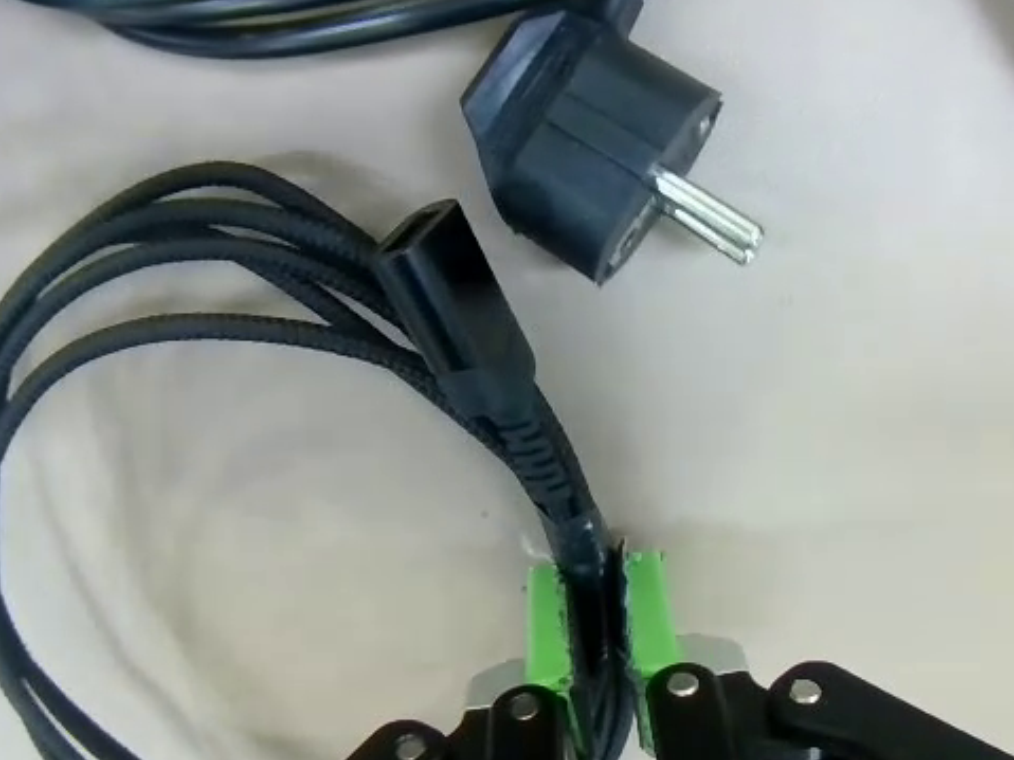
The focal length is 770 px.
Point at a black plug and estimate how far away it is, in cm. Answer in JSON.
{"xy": [591, 132], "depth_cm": 10.8}
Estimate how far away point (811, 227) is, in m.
0.146
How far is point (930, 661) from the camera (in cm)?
18.9
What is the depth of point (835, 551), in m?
0.173
